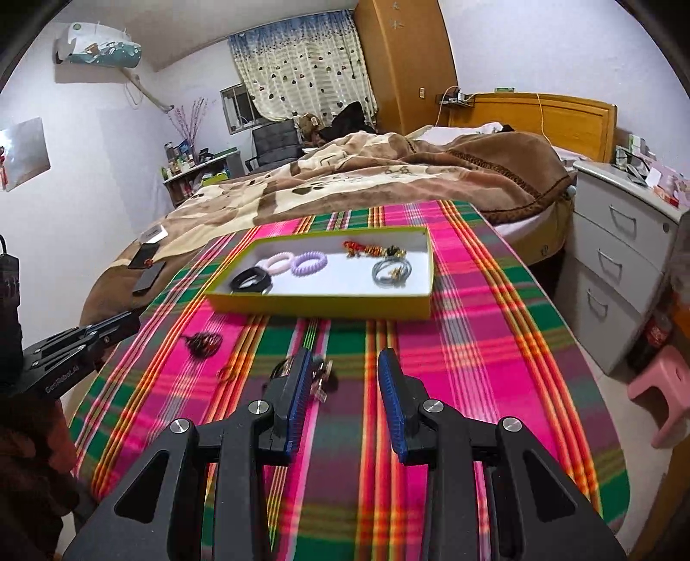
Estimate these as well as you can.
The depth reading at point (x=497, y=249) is 0.330m.
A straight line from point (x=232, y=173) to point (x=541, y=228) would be 2.448m long.
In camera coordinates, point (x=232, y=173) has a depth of 2.186m.
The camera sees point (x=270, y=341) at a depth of 0.272m.
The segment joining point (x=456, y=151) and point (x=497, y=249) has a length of 0.802m.
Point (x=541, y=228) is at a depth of 0.625m.
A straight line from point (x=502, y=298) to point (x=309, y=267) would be 0.250m long.
